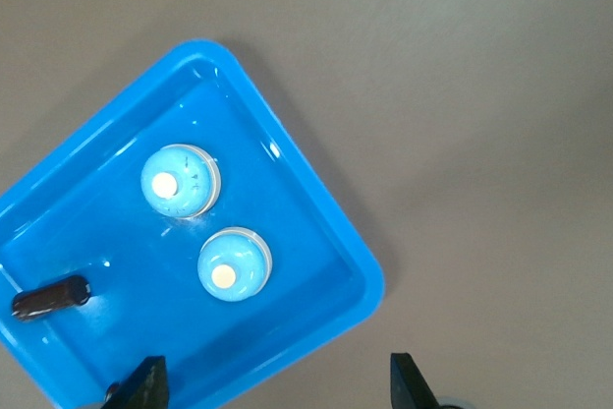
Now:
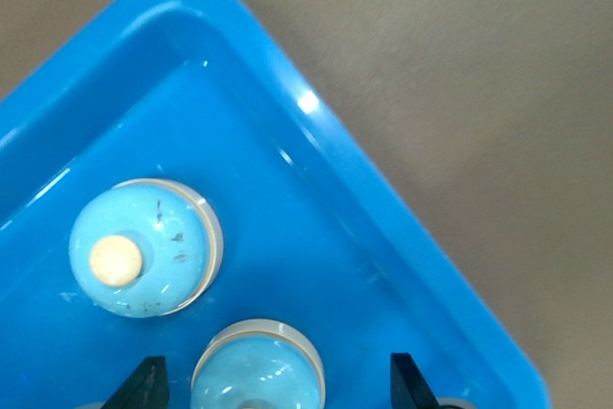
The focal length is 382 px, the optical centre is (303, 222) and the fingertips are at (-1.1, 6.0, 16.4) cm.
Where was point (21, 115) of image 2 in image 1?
[120, 108]
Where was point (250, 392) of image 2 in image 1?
[227, 259]
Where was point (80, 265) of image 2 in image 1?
[146, 186]
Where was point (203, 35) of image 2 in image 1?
[214, 71]
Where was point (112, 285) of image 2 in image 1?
[161, 197]
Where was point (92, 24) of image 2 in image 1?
[157, 64]
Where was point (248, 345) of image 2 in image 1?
[230, 238]
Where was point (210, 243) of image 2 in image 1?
[213, 181]
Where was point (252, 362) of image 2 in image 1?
[230, 245]
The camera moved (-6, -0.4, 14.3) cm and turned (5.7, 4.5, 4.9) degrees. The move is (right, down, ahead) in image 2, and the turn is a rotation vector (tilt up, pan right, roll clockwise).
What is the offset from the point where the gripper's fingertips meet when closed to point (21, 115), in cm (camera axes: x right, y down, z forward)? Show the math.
Match in image 1: (120, 108)
Lens distortion: small
With the camera's turn undone = (120, 108) rotated by (-5.7, -4.5, -4.9) degrees = (79, 162)
Disparity in x = 79 - 21 = 58 px
Pixels from centre = 79 - 303 = -224 px
Depth = (focal length * move right - pixels from centre * move ahead) / disparity = (382 * (-6) - (-224) * 14.3) / 58 = (-2292 - (-3203.2)) / 58 = 911.2 / 58 = 15.7 cm
Right of the camera: about -11.8 cm
Down from the camera: about -4.5 cm
From the fingertips = (right, down, depth) - fingertips = (-11.8, -4.5, 15.7) - (-1.1, 6.0, 16.4) = (-10.7, -10.5, -0.7) cm
Is that point where the fingertips would close? no
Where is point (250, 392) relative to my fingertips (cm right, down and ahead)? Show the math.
Match in image 1: (227, 259)
Lens distortion: small
With the camera's turn undone = (227, 259) rotated by (-5.7, -4.5, -4.9) degrees = (199, 307)
Disparity in y = 307 - 392 = -85 px
Pixels from centre = 307 - 222 = 85 px
Depth = (focal length * move down - pixels from centre * move ahead) / disparity = (382 * (-0.4) - 85 * 14.3) / (-85) = (-152.8 - 1215.5) / (-85) = -1368.3 / (-85) = 16.1 cm
Right of the camera = (x - centre x) * depth / focal length = (250 - 303) * 16.1 / 382 = -2.2 cm
Down from the camera = (y - centre y) * depth / focal length = (392 - 222) * 16.1 / 382 = 7.2 cm
From the fingertips = (right, down, depth) - fingertips = (-2.2, 7.2, 16.1) - (-1.1, 6.0, 16.4) = (-1.1, 1.2, -0.3) cm
Is that point where the fingertips would close? maybe
